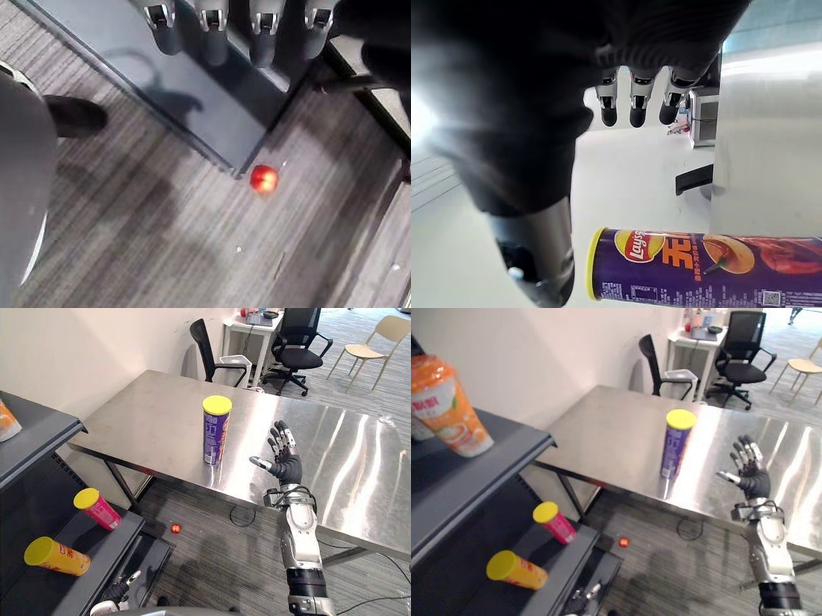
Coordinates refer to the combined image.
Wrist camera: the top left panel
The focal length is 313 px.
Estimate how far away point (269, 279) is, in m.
0.712
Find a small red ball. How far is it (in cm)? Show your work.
Position in the image: (264, 179)
Opposite edges: (249, 180), (278, 180)
Size in pixels = 278 - 249 = 29 px
True size ≈ 6.1 cm
Depth = focal length * true size / size in pixels = 313 * 6.1 / 29 = 65.8 cm
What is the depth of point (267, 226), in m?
0.710
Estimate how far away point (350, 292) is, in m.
0.819
